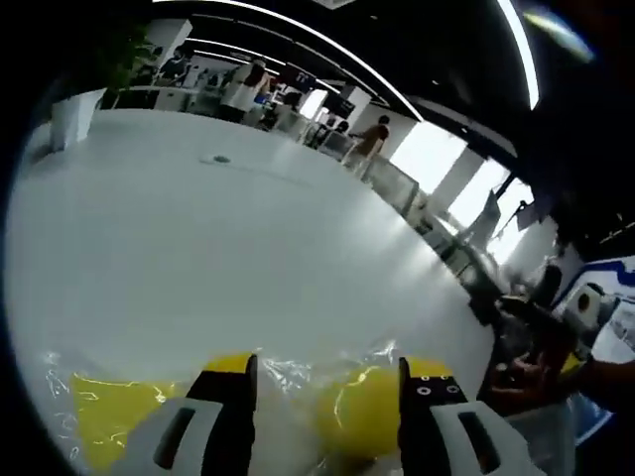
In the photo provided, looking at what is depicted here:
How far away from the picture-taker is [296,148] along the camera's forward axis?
0.80m

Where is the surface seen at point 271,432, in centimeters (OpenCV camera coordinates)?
(-3.8, 11.6, 10.2)

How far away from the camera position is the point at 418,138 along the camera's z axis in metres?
4.42

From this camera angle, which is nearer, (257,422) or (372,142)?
(257,422)

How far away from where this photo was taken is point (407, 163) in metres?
4.69

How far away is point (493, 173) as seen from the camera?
3.16 meters

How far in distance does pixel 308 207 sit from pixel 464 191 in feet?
15.34

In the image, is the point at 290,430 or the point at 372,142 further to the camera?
the point at 372,142

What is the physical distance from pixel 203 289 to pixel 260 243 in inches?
3.96

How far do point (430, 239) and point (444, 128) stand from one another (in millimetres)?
3981

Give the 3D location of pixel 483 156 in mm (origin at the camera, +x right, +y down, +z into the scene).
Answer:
(3434, -2300, 3280)

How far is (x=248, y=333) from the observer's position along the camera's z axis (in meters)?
0.15

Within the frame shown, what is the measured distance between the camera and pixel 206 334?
5.21 inches

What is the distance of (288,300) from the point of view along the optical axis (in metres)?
0.20

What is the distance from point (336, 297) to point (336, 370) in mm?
94

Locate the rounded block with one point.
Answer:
[362,416]

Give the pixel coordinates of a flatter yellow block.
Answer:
(109, 426)

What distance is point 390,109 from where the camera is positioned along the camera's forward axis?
494.5 cm

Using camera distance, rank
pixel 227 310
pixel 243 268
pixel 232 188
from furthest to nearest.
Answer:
pixel 232 188 → pixel 243 268 → pixel 227 310
